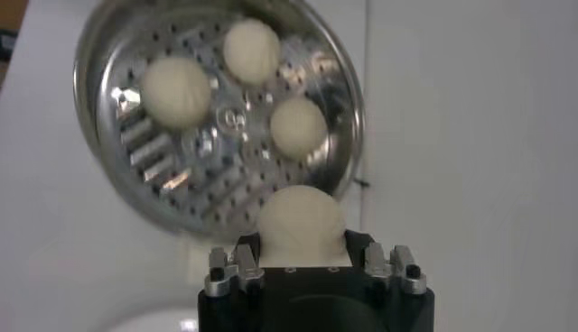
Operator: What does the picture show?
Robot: A black gripper holds a pale, round, bun-like item beside a perforated metal tray with three similar items in it, on a white surface.
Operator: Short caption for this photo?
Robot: Gripper holding a pale bun near a steamer tray
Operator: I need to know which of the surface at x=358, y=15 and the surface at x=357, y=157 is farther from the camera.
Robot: surface at x=358, y=15
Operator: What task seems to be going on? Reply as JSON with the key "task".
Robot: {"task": "moving bun-like items into or out of a perforated metal tray"}
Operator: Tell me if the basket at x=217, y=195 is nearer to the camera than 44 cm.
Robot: Yep.
